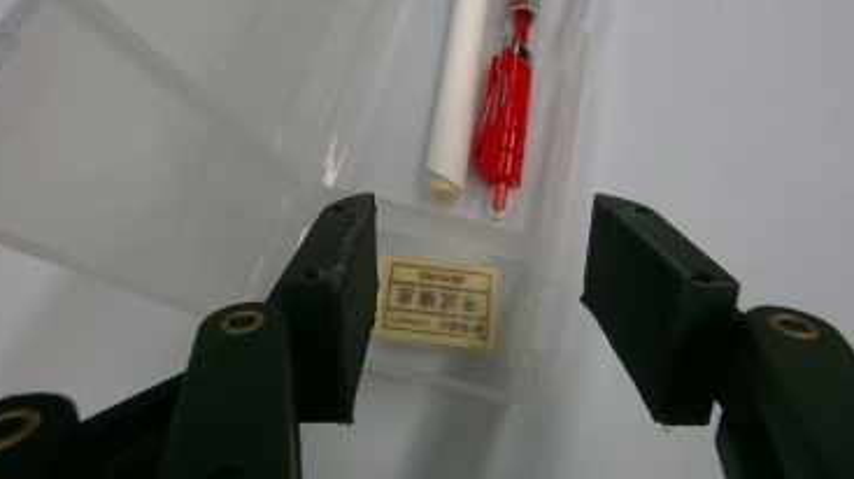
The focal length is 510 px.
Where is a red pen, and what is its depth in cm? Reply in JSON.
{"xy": [499, 140], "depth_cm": 16.1}
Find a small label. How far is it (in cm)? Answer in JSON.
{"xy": [438, 296], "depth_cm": 13.9}
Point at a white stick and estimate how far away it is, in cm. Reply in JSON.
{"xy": [459, 101], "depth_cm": 16.5}
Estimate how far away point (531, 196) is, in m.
0.164
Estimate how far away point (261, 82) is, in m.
0.179
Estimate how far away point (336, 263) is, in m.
0.075
